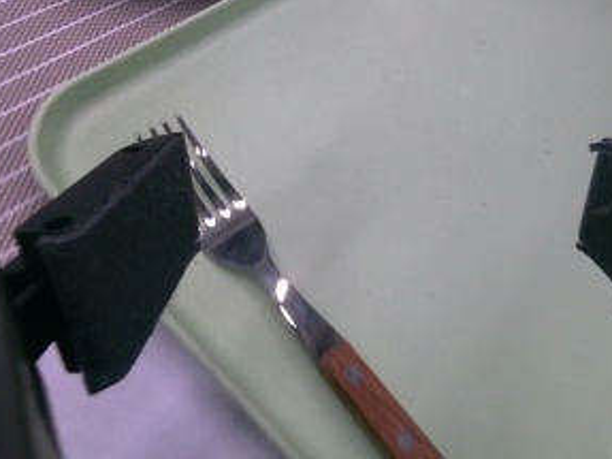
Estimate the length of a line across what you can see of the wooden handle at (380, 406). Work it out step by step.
Actual span ≈ 1.2 cm
Edges: (363, 421), (391, 398)
Span in the image = √((391 - 363)² + (421 - 398)²) = 36 px
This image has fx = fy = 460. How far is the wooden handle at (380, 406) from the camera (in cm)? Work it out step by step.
Depth = focal length · actual span / span in the image = 460 · 1.2 / 36 = 15.3 cm
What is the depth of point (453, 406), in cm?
17.3
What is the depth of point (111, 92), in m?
0.190
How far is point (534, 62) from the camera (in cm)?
26.1
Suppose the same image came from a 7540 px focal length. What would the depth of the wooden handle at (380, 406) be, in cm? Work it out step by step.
Depth = focal length · actual span / span in the image = 7540 · 1.2 / 36 = 251.3 cm
